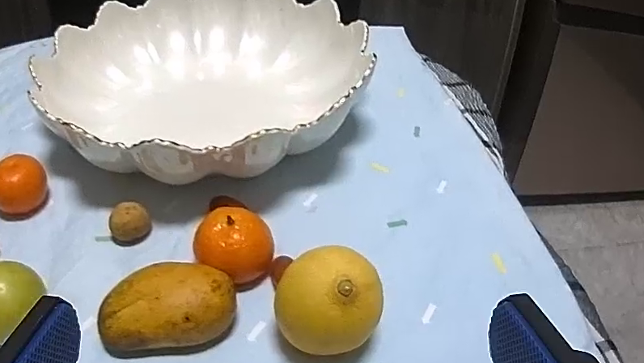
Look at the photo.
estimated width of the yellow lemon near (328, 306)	5 cm.
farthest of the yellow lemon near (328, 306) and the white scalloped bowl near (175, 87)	The white scalloped bowl.
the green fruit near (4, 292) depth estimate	22 cm.
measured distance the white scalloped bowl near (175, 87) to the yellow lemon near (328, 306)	31 cm.
